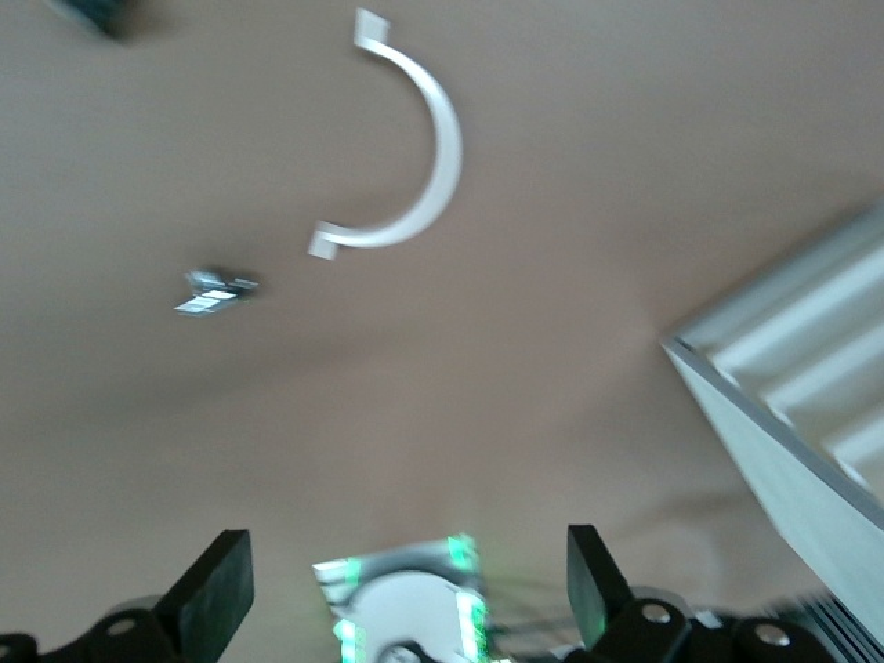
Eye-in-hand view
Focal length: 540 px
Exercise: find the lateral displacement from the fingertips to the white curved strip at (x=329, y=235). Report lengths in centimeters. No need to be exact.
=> Left 9 centimeters
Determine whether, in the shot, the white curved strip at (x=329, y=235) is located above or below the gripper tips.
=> Above
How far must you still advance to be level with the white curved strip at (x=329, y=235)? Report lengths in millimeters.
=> About 311 millimeters
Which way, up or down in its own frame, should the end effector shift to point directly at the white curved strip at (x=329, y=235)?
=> Up
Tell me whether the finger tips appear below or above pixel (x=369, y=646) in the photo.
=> Above
